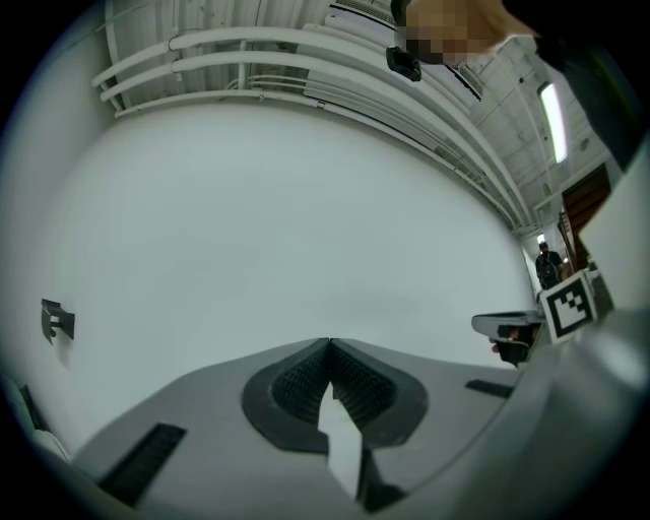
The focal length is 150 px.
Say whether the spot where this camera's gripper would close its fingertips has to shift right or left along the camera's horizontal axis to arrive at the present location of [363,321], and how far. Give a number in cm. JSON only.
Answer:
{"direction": "right", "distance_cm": 9.7}

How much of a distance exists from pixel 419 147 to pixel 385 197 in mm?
856

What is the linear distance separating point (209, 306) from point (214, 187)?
0.40m

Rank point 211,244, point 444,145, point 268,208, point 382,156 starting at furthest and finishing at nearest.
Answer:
point 444,145, point 382,156, point 268,208, point 211,244

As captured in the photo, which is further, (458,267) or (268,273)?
(458,267)

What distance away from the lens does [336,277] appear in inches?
17.53

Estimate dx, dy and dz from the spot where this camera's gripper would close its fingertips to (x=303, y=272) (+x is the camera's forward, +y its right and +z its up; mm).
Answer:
(313, -74, 19)

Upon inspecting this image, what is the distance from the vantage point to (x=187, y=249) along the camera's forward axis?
34.7 centimetres

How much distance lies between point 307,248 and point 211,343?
36.1cm

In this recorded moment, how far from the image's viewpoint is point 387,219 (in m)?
0.60

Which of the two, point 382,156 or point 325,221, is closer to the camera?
point 325,221

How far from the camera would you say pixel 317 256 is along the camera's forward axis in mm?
452

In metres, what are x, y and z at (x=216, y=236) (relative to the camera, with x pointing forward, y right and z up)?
(0.386, -0.318, 0.070)

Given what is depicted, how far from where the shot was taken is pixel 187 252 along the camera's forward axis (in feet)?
1.13

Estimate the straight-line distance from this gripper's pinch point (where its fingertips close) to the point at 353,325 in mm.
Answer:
332

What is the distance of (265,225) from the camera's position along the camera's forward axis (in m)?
0.44

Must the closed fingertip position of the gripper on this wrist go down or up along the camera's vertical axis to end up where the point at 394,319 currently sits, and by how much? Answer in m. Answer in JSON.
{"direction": "down", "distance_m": 0.136}

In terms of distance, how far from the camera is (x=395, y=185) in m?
0.73

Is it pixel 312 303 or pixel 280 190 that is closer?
pixel 312 303

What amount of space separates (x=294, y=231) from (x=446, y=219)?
896 mm

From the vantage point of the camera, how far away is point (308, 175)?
0.57 meters

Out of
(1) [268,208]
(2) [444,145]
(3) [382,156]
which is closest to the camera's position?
(1) [268,208]

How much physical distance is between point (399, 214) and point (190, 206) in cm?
81.6

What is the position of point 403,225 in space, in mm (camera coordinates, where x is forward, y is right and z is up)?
(620, 336, 150)

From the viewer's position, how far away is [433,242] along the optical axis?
2.130ft

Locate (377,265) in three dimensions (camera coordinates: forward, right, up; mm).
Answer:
(503, 171, -18)

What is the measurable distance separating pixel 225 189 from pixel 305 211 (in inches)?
11.50
